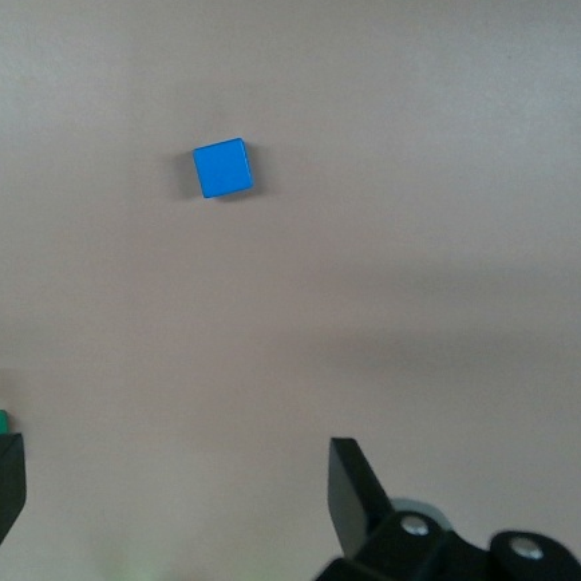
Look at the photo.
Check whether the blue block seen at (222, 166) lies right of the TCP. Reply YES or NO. YES
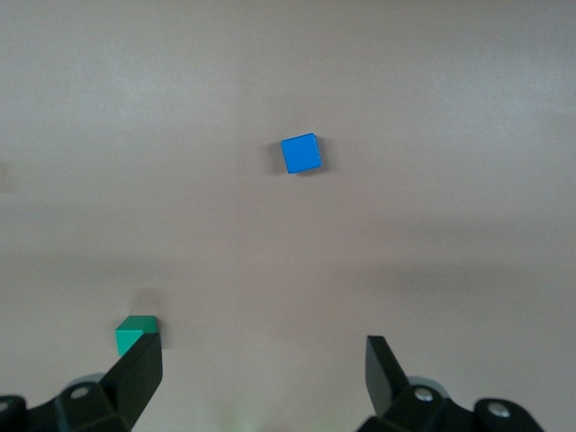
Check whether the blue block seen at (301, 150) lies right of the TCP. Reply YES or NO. YES
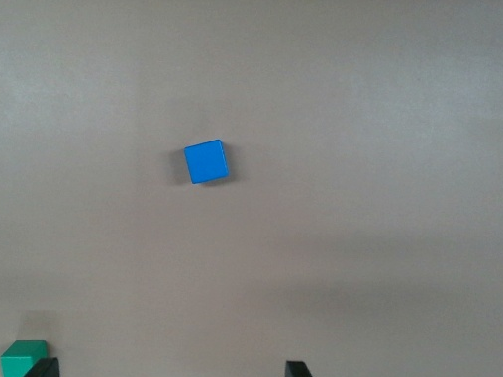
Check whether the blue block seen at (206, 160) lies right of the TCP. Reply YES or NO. YES
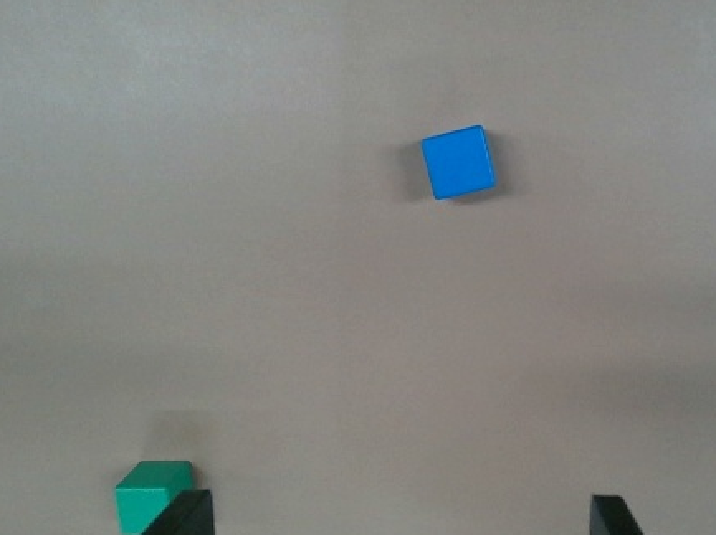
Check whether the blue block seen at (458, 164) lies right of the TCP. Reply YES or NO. YES
